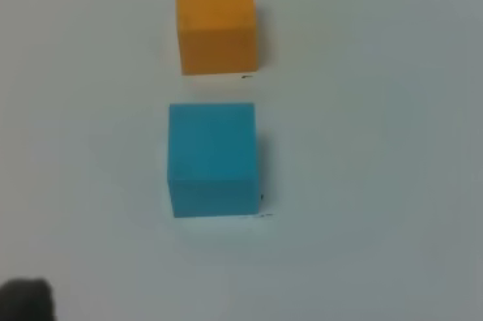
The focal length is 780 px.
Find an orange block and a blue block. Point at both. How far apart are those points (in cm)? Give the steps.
Orange block: pixel (217, 9), depth ≈ 41.1 cm
Blue block: pixel (214, 159), depth ≈ 35.8 cm
Difference across the image ≈ 7.5 cm
Depth difference = 41.1 - 35.8 = 5.3 cm
Straight-line distance = √(difference across the image² + depth difference²) = √(7.5² + 5.3²) = 9.2 cm
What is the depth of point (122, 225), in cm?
38.0
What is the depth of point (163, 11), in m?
0.47
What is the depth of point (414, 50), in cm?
44.9
